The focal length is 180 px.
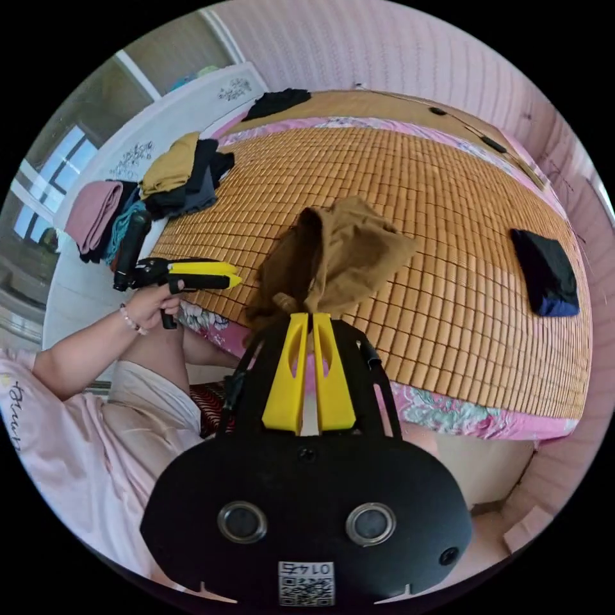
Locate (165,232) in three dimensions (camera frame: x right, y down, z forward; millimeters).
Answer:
(-620, -355, 593)

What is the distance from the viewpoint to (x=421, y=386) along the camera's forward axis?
271 mm

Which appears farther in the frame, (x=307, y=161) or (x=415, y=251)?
(x=307, y=161)

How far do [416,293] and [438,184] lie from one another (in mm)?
385

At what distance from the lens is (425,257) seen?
0.322m

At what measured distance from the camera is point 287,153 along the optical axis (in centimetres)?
52.9

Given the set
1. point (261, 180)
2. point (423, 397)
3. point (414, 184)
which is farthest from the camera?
point (261, 180)

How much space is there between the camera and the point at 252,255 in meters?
0.423

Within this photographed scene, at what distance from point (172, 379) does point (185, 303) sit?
0.216 meters

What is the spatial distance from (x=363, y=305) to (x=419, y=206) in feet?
1.027

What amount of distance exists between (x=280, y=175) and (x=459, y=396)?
2.516 feet

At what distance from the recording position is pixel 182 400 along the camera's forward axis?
0.352 metres

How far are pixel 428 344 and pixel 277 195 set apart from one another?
550 mm

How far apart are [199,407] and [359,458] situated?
57.2 cm

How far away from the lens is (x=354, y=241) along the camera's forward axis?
1.136 ft

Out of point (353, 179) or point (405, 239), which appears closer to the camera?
point (405, 239)

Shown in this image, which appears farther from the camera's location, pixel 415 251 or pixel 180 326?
pixel 180 326

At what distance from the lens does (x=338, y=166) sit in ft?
1.470

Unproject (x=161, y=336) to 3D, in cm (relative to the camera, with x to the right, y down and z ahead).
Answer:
(-44.2, 7.1, 43.5)

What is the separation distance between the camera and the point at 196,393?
489mm

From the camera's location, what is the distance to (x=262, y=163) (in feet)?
1.775

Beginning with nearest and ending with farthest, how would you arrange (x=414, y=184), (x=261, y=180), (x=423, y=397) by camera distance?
1. (x=423, y=397)
2. (x=414, y=184)
3. (x=261, y=180)

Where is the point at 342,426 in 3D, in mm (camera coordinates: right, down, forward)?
(13, 41, 57)
